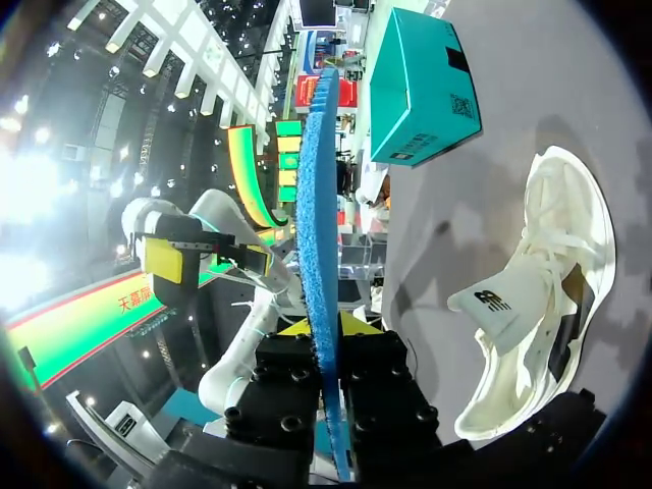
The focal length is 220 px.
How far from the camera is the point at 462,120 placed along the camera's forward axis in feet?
0.891

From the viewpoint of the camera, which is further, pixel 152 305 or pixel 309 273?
pixel 152 305

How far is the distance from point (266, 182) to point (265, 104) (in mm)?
3217

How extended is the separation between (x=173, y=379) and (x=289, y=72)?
37.006 ft

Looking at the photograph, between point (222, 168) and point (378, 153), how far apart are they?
24.810 feet

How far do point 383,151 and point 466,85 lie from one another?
0.896 ft

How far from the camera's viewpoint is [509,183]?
22.2cm

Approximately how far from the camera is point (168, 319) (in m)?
4.322

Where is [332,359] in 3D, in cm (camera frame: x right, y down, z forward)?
(0.1, 4.4, 6.8)

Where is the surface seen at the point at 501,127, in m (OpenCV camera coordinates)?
(0.258, -0.161, 0.219)

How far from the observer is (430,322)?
459 millimetres

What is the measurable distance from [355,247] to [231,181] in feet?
20.974

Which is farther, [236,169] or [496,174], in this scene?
[236,169]

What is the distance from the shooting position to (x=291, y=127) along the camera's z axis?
273.88 inches

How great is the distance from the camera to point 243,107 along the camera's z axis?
22.071 ft

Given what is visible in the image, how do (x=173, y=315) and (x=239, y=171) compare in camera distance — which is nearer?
(x=173, y=315)

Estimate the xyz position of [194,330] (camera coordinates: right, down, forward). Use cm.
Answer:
(-422.3, 296.0, 522.1)

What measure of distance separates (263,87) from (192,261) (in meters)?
9.013

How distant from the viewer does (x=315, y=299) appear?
0.064 metres

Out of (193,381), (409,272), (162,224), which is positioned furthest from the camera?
(193,381)

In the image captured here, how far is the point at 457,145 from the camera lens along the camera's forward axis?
1.173 ft

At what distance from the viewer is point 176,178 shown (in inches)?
188.43

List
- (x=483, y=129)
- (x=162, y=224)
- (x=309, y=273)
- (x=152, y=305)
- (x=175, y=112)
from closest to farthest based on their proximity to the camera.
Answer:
(x=309, y=273)
(x=162, y=224)
(x=483, y=129)
(x=152, y=305)
(x=175, y=112)
